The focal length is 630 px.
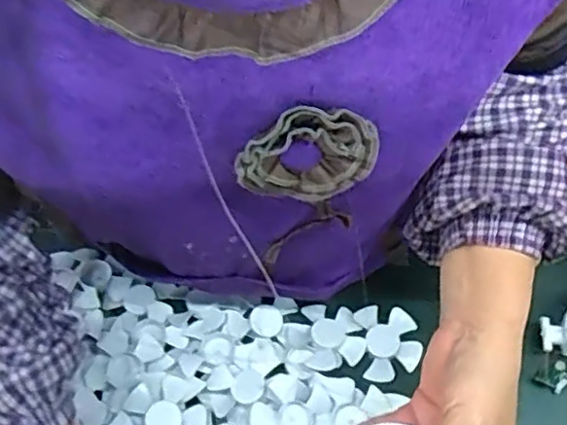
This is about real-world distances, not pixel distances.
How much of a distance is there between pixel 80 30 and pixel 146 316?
39.5 centimetres

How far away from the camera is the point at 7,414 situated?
1.299 ft

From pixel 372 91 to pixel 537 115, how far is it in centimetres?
16.1

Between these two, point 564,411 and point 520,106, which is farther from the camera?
point 564,411

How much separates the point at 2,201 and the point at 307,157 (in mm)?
226

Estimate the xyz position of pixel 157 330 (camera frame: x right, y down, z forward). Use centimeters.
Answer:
(-12.2, 11.3, 60.3)

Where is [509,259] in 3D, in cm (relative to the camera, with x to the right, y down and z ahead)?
(14.7, 3.0, 40.9)

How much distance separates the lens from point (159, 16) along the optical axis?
9.86 inches

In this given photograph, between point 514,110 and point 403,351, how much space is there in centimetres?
26.8

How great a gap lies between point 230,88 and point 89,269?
0.405 m

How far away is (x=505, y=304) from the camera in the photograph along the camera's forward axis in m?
0.403

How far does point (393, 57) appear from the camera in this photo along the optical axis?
0.968ft

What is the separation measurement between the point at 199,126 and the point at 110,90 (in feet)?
0.155

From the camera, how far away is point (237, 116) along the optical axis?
30.8 centimetres

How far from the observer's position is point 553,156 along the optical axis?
16.22 inches

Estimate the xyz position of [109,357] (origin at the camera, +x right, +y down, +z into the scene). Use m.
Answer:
(-0.159, 0.132, 0.574)

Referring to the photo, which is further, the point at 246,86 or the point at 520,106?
the point at 520,106

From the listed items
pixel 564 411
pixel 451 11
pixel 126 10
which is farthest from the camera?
pixel 564 411

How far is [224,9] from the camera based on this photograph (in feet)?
0.834

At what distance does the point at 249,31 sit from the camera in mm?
260

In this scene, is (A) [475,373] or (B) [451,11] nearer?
(B) [451,11]

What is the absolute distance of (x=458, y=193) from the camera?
1.362 feet

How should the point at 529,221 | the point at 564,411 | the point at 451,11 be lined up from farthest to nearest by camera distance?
the point at 564,411 → the point at 529,221 → the point at 451,11
